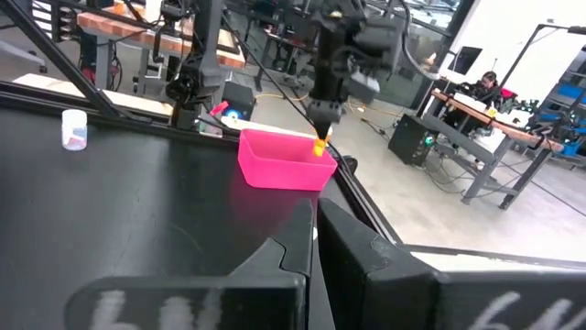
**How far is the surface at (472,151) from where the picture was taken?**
Depth: 119 in.

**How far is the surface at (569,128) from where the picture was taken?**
Depth: 110 in.

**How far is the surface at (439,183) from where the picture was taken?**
Depth: 127 in.

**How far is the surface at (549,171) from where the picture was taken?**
Depth: 188 in.

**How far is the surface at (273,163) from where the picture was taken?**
Depth: 22 in.

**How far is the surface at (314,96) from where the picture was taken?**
Depth: 21 in.

